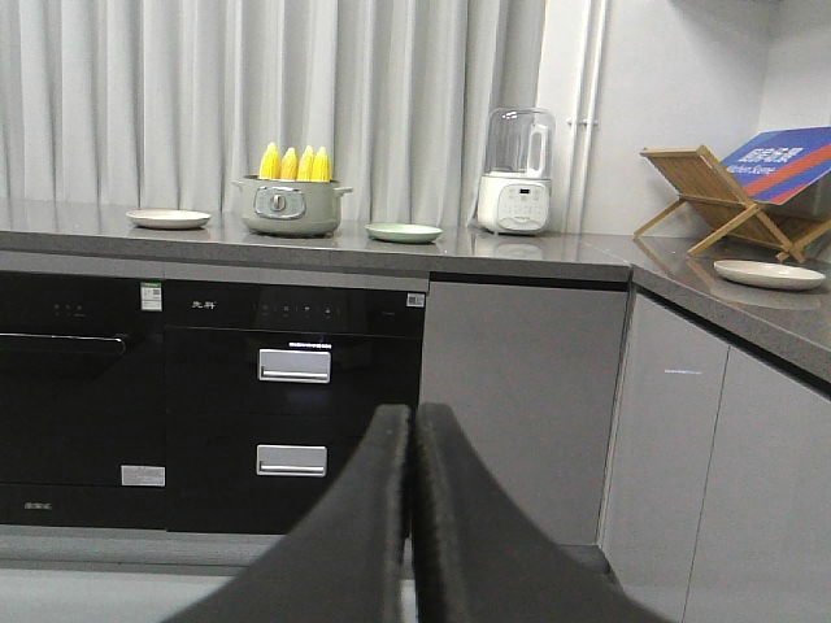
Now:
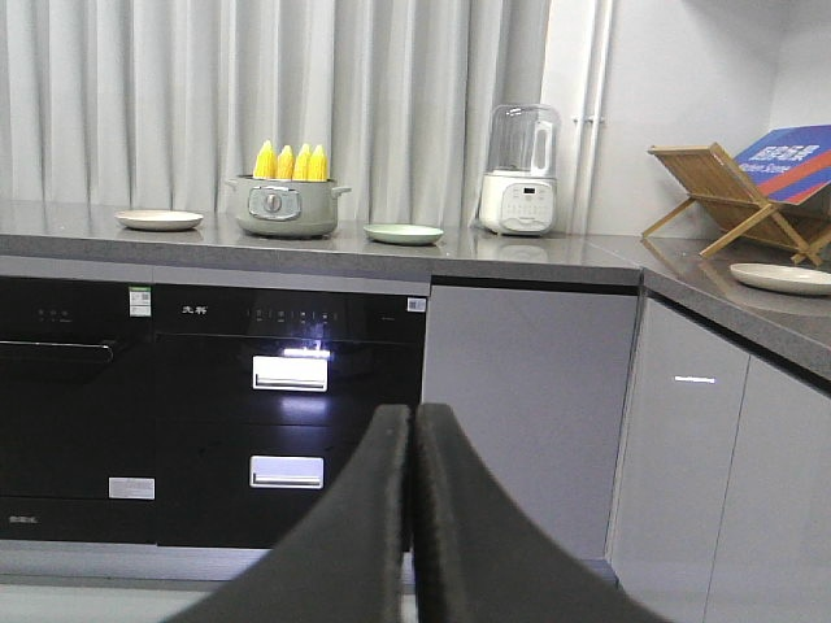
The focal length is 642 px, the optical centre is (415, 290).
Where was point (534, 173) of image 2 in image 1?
[529, 174]
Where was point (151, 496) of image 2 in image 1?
[161, 483]
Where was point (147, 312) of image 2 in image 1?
[158, 306]
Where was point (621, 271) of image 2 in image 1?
[611, 268]
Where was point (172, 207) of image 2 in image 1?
[179, 206]
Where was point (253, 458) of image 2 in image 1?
[259, 447]
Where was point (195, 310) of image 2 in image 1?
[204, 305]
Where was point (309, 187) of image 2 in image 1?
[313, 187]
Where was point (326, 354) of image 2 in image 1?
[329, 348]
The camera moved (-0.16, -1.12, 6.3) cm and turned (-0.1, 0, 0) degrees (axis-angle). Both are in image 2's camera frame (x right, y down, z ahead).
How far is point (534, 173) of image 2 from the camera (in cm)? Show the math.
In image 1: (529, 174)
Lens distortion: small
Corrected for the turn = (529, 174) rotated by (0.1, 0, 0) degrees = (529, 173)
Shift in x = 529 - 534 = -5 px, too small to triangulate
Estimated depth: about 181.0 cm
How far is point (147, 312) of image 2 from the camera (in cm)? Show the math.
In image 1: (158, 306)
Lens distortion: small
Corrected for the turn = (158, 306) rotated by (0.1, 0, 0) degrees = (158, 305)
Shift in x = 158 - 147 = 11 px
Pixels from centre = 158 - 415 = -257 px
Depth = (focal length * move right - pixels from centre * move ahead) / shift = (642 * (-0.16) - (-257) * 6.3) / 11 = (-102.72 - (-1619.1)) / 11 = 1516.38 / 11 = 137.9 cm
